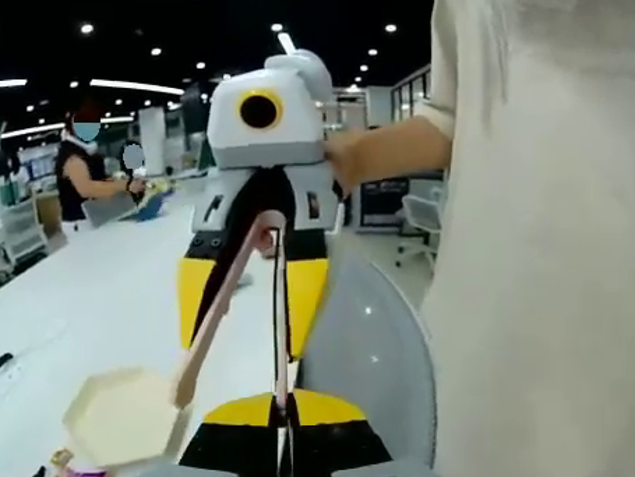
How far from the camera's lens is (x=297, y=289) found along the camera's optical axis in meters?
0.136

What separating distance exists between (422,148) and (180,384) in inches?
13.44

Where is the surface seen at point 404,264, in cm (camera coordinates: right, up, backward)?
(80.6, -23.0, -266.5)

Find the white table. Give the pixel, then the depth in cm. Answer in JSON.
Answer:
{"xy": [91, 317], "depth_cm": 57.0}

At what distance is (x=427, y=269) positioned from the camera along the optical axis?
2.549 meters

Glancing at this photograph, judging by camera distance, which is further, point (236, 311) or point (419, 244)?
point (419, 244)

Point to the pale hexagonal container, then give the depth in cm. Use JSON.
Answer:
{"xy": [123, 416], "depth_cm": 33.0}

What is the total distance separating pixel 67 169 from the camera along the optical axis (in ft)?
3.622

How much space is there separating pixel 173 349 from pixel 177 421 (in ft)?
0.610

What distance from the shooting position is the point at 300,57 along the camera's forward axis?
179 millimetres

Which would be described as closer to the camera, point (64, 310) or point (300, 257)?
point (300, 257)

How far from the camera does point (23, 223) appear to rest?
6.010ft

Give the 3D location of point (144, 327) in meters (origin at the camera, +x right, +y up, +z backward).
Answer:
(-0.385, -0.199, -0.564)

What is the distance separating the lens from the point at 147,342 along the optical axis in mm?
517

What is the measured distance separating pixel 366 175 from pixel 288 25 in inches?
168.12

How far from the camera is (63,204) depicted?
1179 millimetres

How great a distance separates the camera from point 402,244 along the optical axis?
9.220 feet

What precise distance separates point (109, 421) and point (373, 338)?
0.425 m
